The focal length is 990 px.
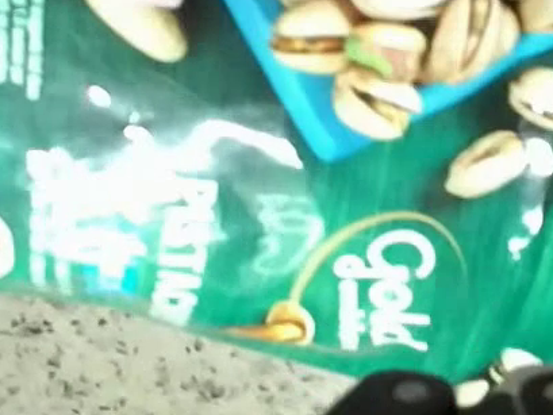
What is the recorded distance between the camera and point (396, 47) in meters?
0.193

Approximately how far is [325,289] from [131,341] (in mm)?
82

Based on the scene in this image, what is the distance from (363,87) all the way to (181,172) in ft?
0.126

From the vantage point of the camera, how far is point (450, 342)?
0.223 m

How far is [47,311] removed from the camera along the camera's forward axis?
27.7 cm

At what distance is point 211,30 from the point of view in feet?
0.616

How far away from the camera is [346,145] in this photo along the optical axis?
0.655 feet

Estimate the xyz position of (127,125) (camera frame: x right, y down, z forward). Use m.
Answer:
(-0.026, -0.015, 0.194)

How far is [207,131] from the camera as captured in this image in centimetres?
19.6

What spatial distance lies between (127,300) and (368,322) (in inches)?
1.98

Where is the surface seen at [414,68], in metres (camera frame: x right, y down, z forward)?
(0.027, -0.027, 0.195)

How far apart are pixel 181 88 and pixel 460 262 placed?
0.227ft

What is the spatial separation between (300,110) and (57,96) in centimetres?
4.3

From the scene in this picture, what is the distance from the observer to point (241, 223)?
20.5 centimetres

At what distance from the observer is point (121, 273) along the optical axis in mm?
211

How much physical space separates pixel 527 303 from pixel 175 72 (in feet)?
0.304

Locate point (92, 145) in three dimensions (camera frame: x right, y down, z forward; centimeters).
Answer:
(-3.3, -1.1, 19.5)

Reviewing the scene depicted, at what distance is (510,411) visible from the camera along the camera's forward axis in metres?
0.118
